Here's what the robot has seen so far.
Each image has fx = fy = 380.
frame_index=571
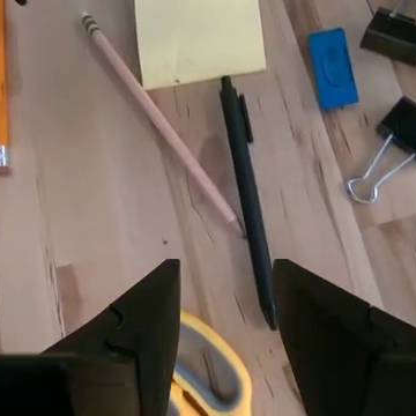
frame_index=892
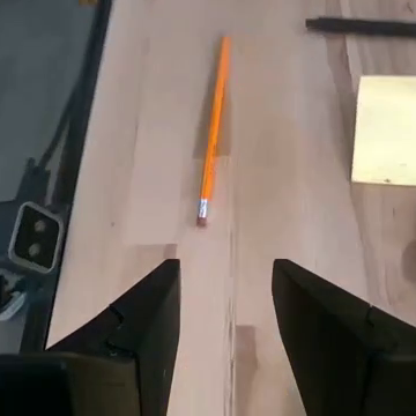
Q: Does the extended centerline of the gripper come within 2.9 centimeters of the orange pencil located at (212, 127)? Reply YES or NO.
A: YES.
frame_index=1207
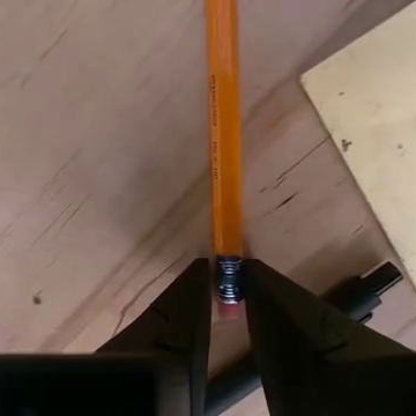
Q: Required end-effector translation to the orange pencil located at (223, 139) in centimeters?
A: 0.3 centimeters left, 3.8 centimeters up, 0.2 centimeters forward.
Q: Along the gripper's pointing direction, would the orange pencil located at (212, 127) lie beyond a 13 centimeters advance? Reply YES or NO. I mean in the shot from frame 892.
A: YES.
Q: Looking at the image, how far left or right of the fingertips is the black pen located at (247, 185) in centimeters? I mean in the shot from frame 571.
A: 1.8 centimeters right.
